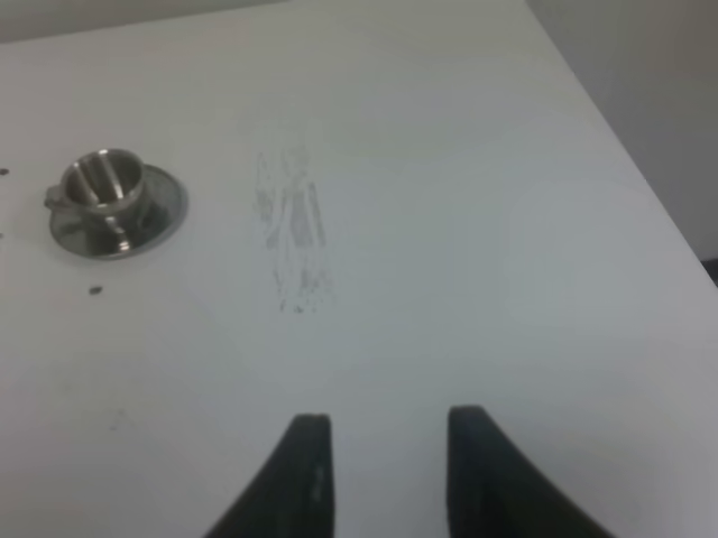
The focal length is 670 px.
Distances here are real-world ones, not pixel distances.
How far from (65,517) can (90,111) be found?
13.92 inches

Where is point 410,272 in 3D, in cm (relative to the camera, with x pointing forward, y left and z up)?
(44.8, -3.5, 0.1)

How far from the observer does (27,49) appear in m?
0.64

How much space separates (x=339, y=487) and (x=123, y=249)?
0.22 m

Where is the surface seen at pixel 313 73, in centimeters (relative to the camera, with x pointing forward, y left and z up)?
(59.9, 3.8, 17.7)

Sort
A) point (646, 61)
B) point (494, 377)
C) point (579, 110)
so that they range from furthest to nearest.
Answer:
1. point (646, 61)
2. point (579, 110)
3. point (494, 377)

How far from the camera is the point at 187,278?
1.484 feet

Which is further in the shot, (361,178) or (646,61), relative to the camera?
(646,61)

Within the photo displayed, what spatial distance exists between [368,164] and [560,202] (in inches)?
5.70

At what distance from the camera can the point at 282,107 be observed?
0.57 metres

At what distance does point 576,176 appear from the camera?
501 mm

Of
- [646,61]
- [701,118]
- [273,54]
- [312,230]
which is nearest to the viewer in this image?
[312,230]

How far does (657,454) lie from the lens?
362 mm

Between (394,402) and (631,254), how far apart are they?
19.3 centimetres

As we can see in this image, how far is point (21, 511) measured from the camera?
1.161 feet

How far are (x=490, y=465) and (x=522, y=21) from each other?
2.025ft

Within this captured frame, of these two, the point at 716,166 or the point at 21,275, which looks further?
the point at 716,166

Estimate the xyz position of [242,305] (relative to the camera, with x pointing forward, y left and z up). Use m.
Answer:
(0.436, 0.074, -0.020)

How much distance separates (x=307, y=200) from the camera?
1.627ft

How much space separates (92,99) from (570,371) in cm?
45.0

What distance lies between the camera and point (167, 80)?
0.60m

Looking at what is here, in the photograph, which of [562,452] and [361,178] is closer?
[562,452]

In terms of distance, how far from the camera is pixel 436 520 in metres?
0.34
